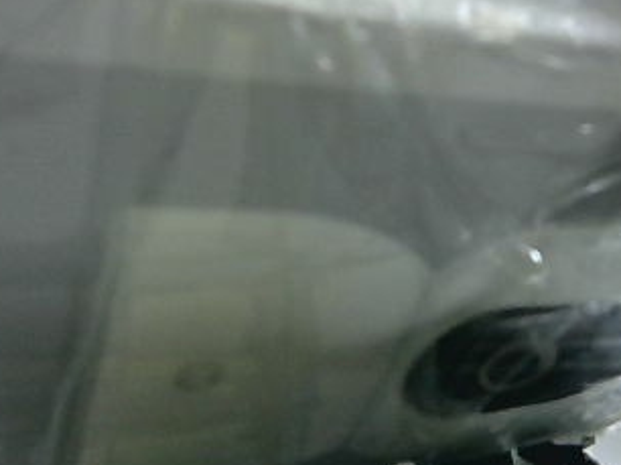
the point at <59, 394> z distance from camera - 95 millimeters
depth of the point at <469, 112> - 81 millimeters
depth at the point at <496, 230> - 93 millimeters
Distance (the point at <415, 210>, the point at <496, 230>) - 10 millimeters
the point at <415, 210> range from camera - 88 millimeters
farther from lens, the point at <512, 313> or the point at <45, 122> - The point at <512, 313>
the point at <293, 41> camera distance - 72 millimeters
